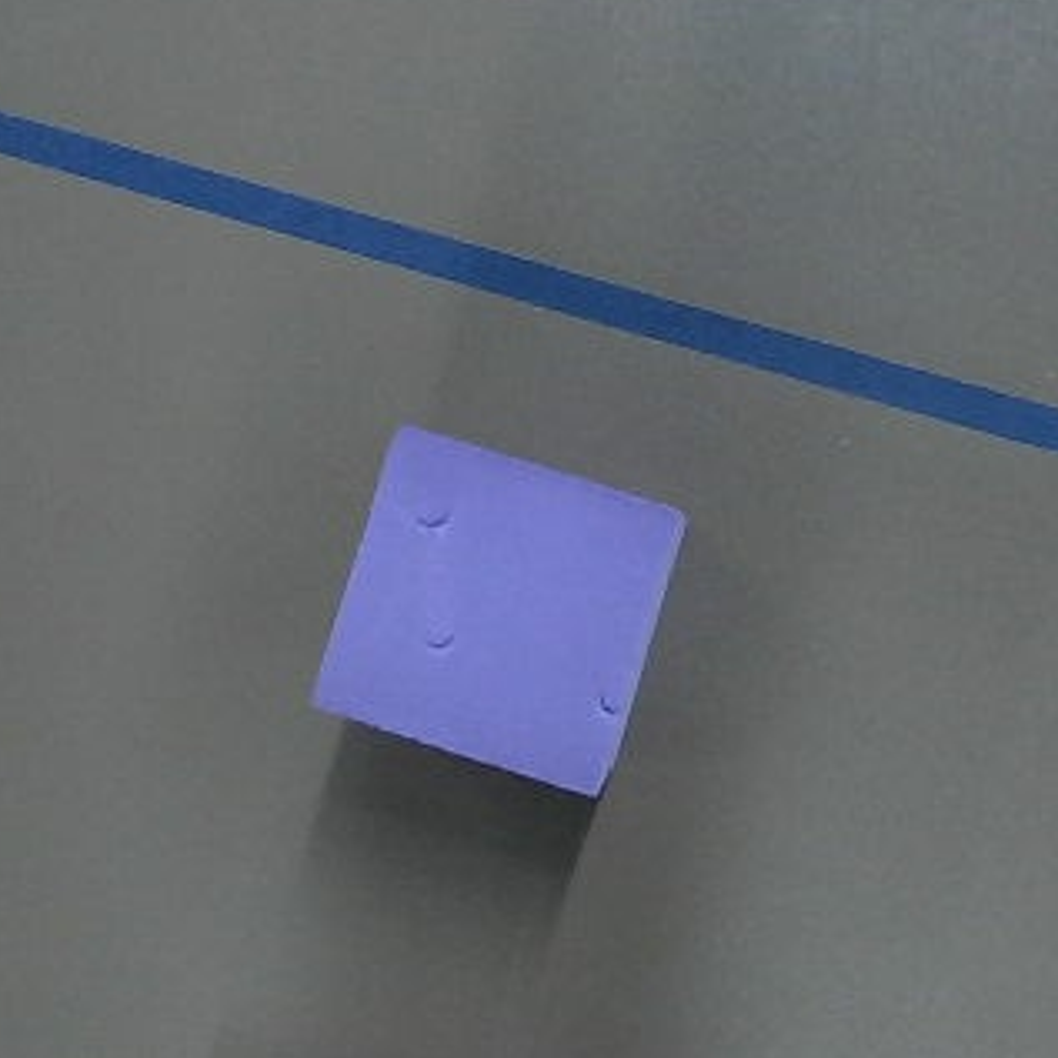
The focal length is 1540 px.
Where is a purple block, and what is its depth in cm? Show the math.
Position in the image: (495, 625)
Edges: (356, 565), (646, 656)
Apparent span = sqrt((646 - 356)^2 + (656 - 565)^2) = 304 px
Physical span: about 6.2 cm
Distance = focal length * physical span / apparent span = 1540 * 6.2 / 304 = 31.4 cm
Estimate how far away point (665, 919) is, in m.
0.366
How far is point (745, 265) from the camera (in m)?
0.372
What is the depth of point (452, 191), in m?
0.379
